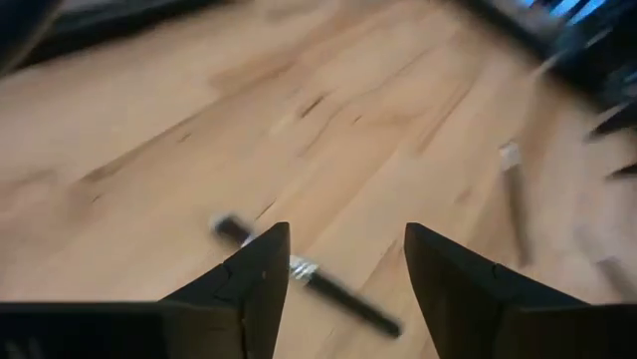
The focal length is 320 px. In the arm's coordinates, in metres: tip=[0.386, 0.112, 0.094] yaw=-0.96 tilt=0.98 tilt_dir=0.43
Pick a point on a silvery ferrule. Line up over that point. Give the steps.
Silvery ferrule: pixel (303, 268)
Spot straight below the gripper: (292, 312)
Error right in the image ≈ 0.005 m
Error up in the image ≈ 0.027 m
Image right, in the arm's axes = (cos(yaw), sin(yaw)) = (cos(-0.96), sin(-0.96)) = (0.574, -0.819)
Image up, in the arm's axes = (-sin(yaw), cos(yaw)) = (0.819, 0.574)
Move = error right * image right + error up * image up = 0.005 * (0.574, -0.819) + 0.027 * (0.819, 0.574) = (0.025, 0.011) m
Target = tip + move = (0.386, 0.112) + (0.025, 0.011) = (0.411, 0.123) m
Length of the move = sqrt(0.025^2 + 0.011^2) = 0.027 m
Lined up before moving (within 0.02 m)? 0.027 >= 0.02, so no
